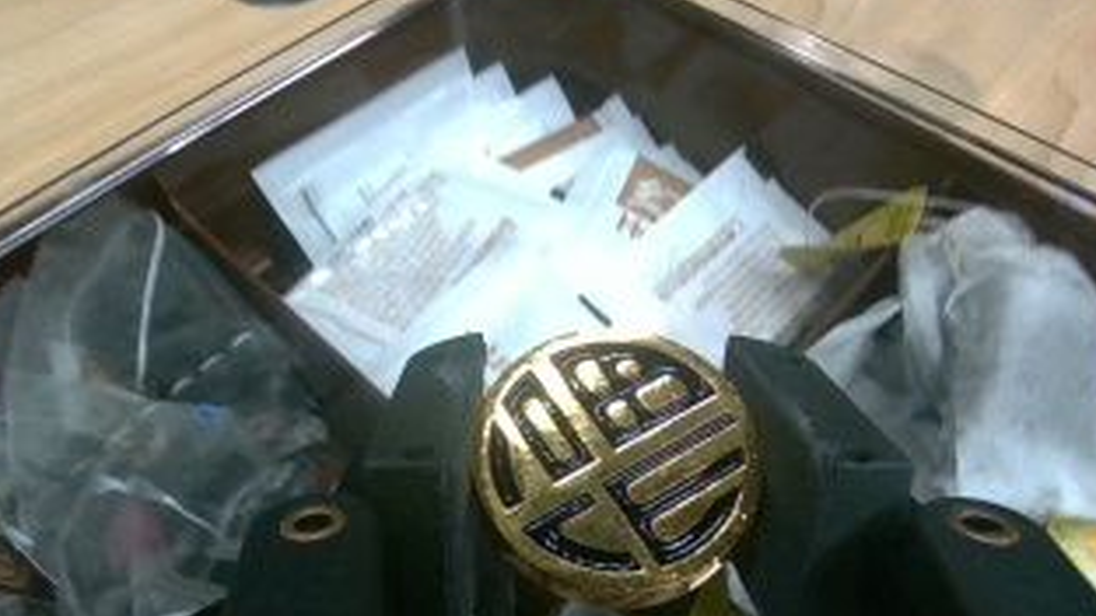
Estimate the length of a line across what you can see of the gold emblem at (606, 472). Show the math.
True size ~ 3.2 cm
Opposite edges: (477, 472), (758, 472)
Apparent size = 758 - 477 = 281 px
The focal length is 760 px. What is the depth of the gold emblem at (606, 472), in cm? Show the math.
Depth = focal length * true size / apparent size = 760 * 3.2 / 281 = 8.7 cm
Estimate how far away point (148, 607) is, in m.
0.118
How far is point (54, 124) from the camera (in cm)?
25.7
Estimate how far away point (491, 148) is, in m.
0.205
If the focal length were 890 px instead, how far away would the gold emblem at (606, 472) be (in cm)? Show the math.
Depth = focal length * true size / apparent size = 890 * 3.2 / 281 = 10.1 cm
